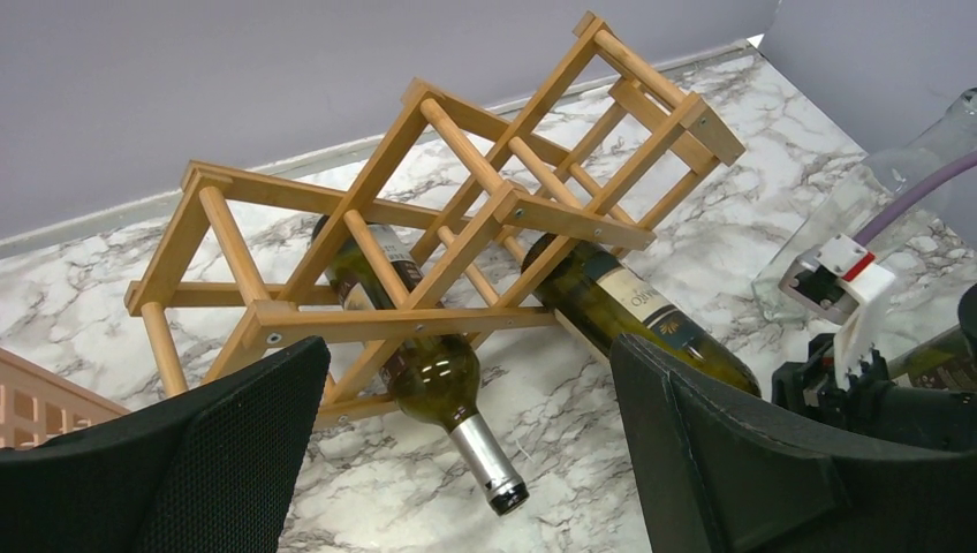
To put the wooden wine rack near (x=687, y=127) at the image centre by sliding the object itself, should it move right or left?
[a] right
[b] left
b
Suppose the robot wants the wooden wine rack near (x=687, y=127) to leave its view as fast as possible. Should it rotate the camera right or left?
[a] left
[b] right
a
